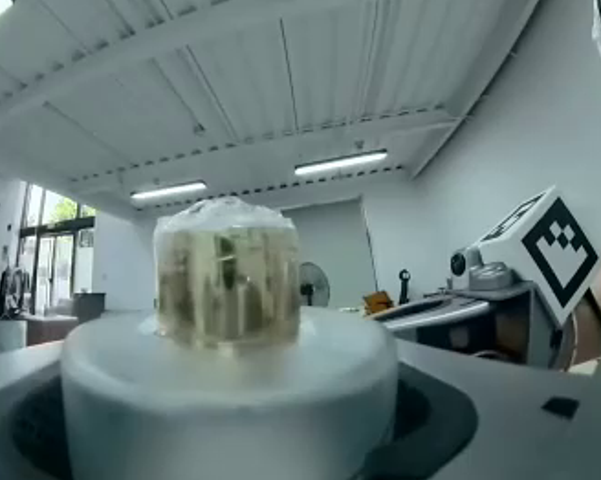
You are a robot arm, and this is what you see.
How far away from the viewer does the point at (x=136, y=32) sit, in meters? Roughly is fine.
1.5
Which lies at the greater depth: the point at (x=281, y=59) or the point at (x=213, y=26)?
point at (x=281, y=59)
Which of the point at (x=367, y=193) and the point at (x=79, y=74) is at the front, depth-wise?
point at (x=79, y=74)
